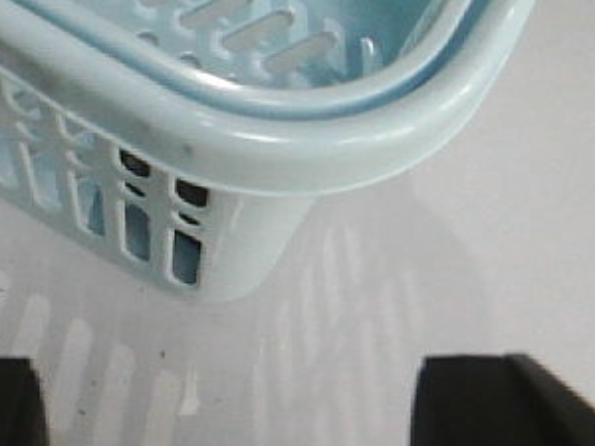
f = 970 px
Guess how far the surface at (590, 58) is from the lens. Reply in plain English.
It's about 0.474 meters away.

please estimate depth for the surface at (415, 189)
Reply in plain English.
Maybe 0.426 meters.

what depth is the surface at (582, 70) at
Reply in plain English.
Somewhere near 0.470 meters.

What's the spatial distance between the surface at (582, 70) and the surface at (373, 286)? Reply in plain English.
0.156 meters or so.

